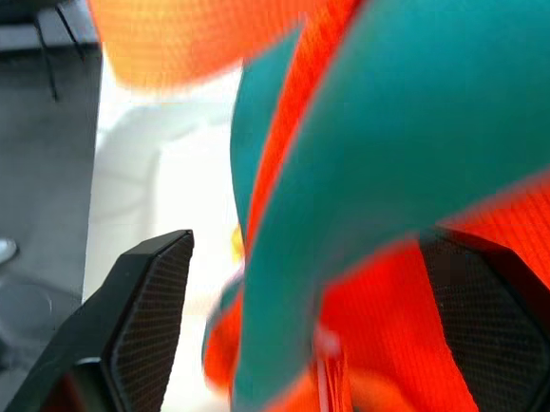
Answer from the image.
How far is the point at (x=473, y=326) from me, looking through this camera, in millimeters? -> around 76mm
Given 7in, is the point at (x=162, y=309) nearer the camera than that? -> yes
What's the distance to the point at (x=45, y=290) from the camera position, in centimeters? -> around 39.3cm
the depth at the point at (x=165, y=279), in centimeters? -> around 8.1cm
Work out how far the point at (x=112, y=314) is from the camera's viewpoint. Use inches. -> around 2.5in
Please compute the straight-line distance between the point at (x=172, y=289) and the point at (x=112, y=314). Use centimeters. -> around 2.3cm
